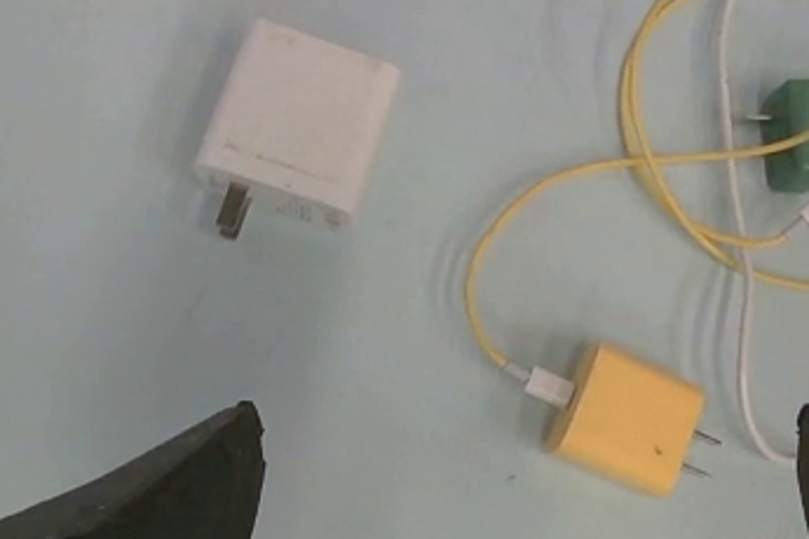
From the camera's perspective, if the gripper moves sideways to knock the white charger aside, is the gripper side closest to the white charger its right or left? Left.
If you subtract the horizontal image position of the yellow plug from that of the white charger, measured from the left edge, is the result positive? No.
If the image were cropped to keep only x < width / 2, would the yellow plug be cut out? Yes.
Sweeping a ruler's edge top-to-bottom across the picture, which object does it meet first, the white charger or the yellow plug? The white charger.
